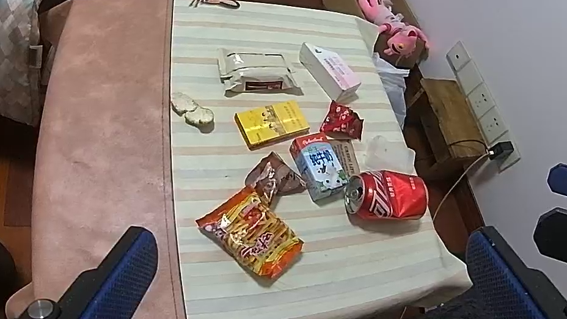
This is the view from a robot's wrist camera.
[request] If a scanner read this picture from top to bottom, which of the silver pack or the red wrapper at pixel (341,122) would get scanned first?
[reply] The silver pack.
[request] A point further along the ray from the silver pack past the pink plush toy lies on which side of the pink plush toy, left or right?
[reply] Right.
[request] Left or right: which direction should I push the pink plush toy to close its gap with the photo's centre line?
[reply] Left.
